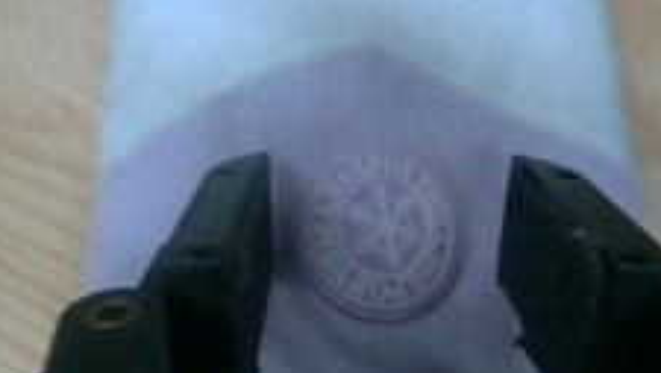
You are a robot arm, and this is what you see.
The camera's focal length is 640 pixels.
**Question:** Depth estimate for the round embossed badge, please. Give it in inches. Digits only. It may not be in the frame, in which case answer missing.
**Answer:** 4.2

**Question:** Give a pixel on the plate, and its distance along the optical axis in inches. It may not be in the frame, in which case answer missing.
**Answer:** missing

